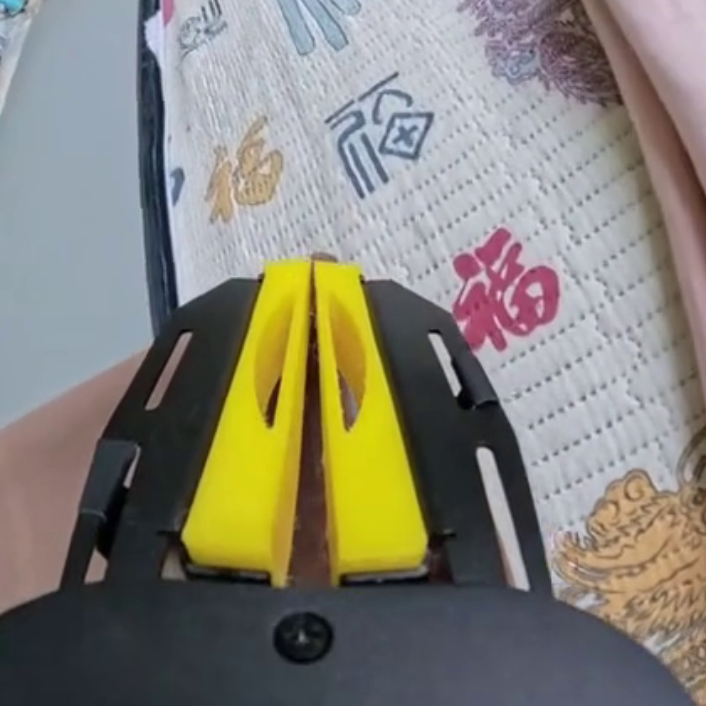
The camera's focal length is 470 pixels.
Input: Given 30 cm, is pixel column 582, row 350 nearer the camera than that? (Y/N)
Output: Y.
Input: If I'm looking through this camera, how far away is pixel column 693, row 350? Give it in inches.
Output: 6.8
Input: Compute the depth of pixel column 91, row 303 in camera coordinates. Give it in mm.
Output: 377
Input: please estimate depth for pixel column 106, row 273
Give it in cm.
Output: 37.2
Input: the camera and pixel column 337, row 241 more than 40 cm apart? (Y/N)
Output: N.
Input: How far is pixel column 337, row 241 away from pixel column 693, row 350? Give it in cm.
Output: 19.1
